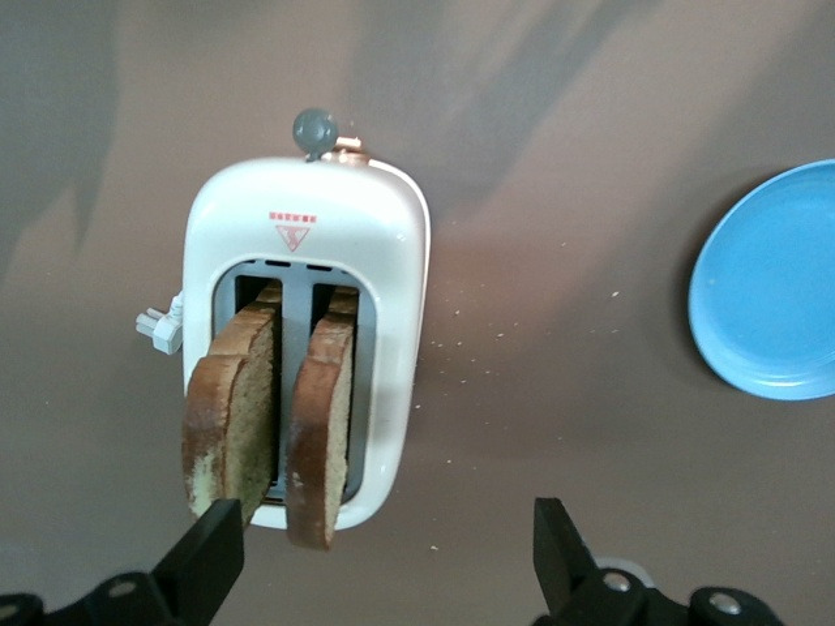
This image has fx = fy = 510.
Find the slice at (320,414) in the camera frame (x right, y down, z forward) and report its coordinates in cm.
(-4.4, 4.1, 21.9)
